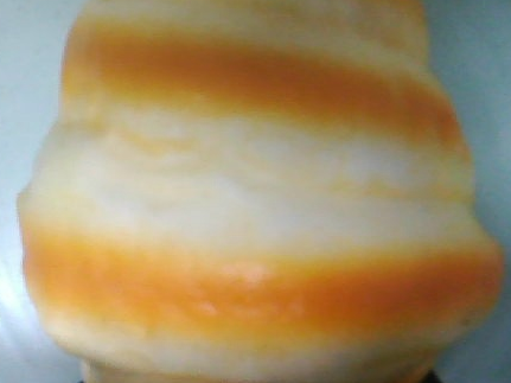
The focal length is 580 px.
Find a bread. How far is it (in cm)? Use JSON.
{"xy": [260, 253], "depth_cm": 8.2}
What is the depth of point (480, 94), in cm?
12.2
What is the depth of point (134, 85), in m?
0.087
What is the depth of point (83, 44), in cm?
9.3
